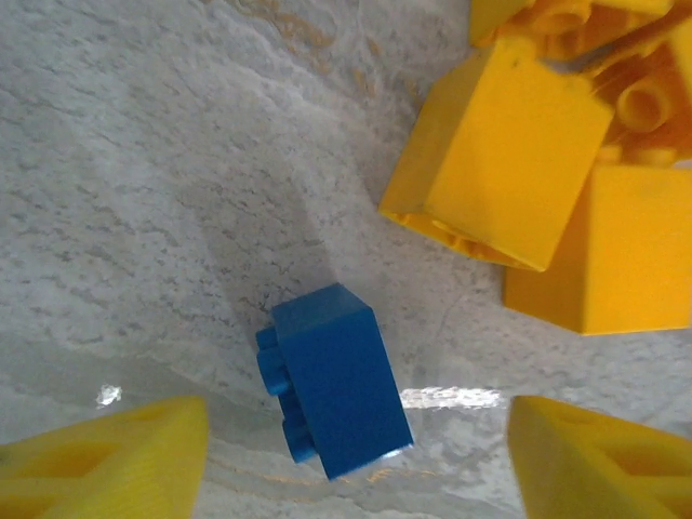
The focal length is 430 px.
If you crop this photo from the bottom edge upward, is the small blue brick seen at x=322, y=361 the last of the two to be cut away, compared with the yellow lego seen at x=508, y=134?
no
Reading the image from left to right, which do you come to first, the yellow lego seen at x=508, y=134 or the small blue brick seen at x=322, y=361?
the small blue brick
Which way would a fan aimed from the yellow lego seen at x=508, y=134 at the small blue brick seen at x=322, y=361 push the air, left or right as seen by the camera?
left
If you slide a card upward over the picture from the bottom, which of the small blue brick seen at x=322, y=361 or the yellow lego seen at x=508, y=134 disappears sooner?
the small blue brick
